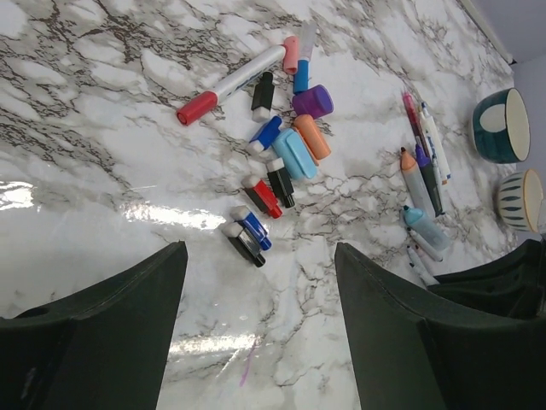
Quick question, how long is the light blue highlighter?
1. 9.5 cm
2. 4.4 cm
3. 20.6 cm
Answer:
2
